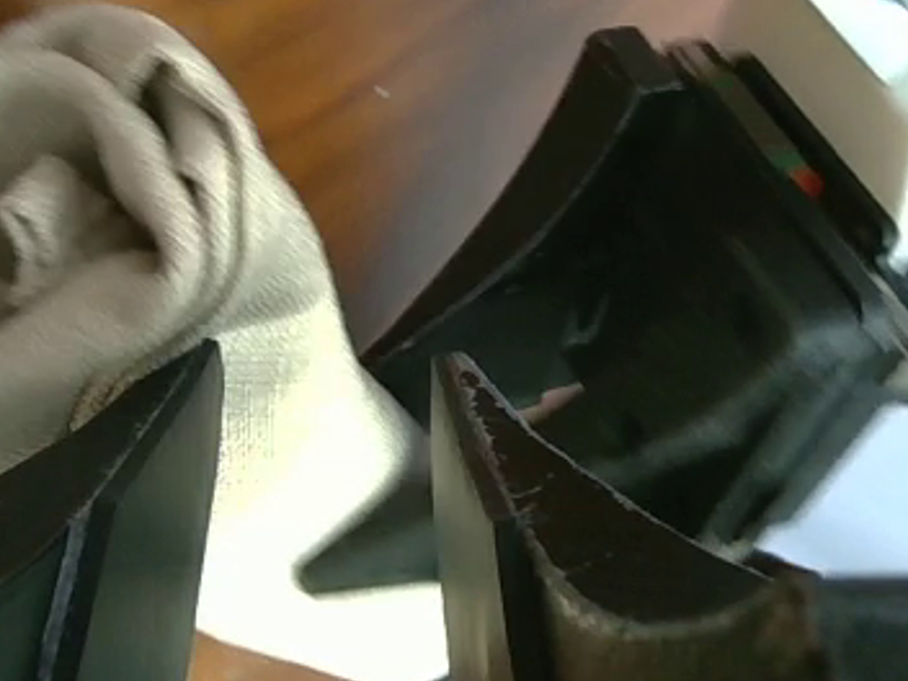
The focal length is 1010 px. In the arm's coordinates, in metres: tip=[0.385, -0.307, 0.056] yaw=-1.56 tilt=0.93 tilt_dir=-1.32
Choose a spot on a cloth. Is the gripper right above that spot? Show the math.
Cloth: at (65, 210)
Spot straight below the gripper: (288, 345)
Error right in the image ≈ -0.025 m
Error up in the image ≈ 0.035 m
Image right, in the arm's axes = (cos(yaw), sin(yaw)) = (cos(-1.56), sin(-1.56)) = (0.011, -1.000)
Image up, in the arm's axes = (-sin(yaw), cos(yaw)) = (1.000, 0.011)
Move = error right × image right + error up × image up = -0.025 × (0.011, -1.000) + 0.035 × (1.000, 0.011) = (0.035, 0.025) m
Goal = tip + move = (0.385, -0.307) + (0.035, 0.025) = (0.420, -0.282) m
Distance to move = √(0.035² + 0.025²) = 0.043 m
Lined up (within 0.02 m)? 0.043 ≥ 0.02, so no
